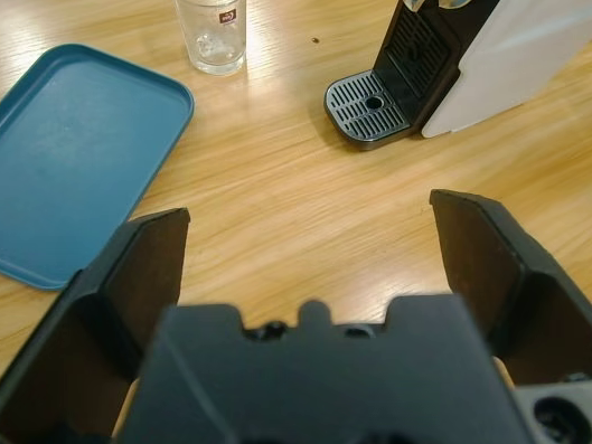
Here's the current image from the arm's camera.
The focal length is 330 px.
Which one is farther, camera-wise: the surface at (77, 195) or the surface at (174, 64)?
the surface at (174, 64)
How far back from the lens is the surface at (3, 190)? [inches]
12.2 inches
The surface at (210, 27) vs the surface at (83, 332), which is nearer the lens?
the surface at (83, 332)
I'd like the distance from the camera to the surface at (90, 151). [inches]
13.1 inches
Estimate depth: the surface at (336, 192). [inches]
13.7 inches
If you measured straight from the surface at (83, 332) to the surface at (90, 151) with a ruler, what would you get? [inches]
12.5 inches
